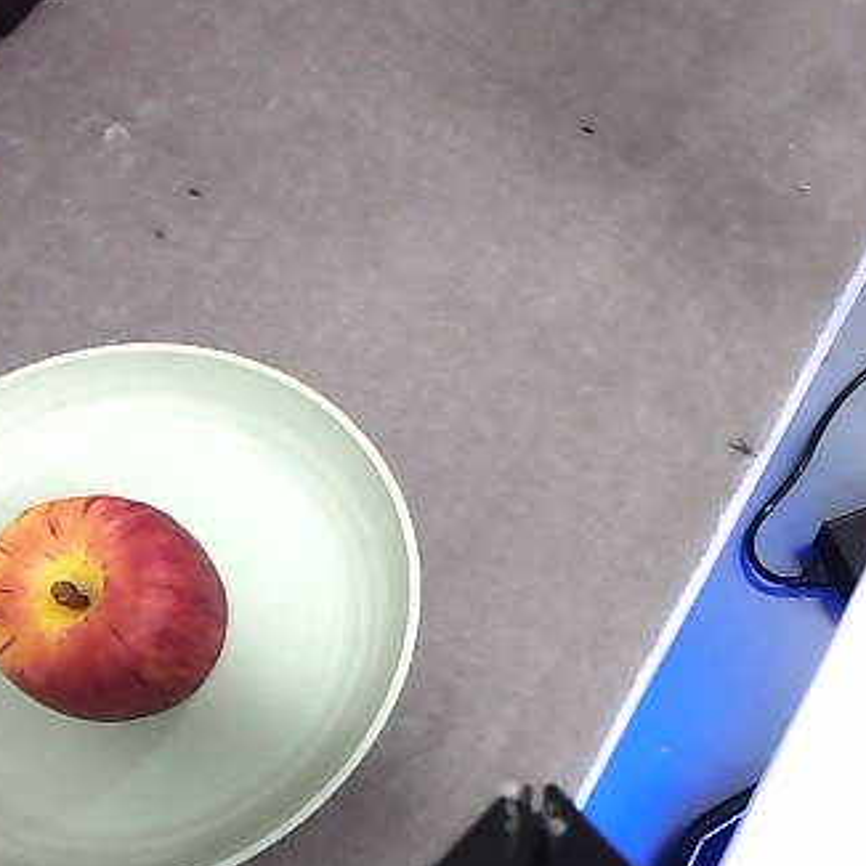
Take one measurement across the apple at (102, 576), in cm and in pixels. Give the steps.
Physical size ≈ 7.1 cm
Edge pixels: (102, 498), (102, 721)
Size in pixels = 721 − 498 = 223 px
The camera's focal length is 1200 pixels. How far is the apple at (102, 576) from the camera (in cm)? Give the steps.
Distance from the camera = focal length × physical size / size in pixels = 1200 × 7.1 / 223 = 38.2 cm
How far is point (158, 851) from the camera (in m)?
0.383
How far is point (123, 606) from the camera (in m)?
0.371
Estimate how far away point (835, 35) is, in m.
0.535
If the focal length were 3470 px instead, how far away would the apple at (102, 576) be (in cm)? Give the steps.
Distance from the camera = focal length × physical size / size in pixels = 3470 × 7.1 / 223 = 110.5 cm
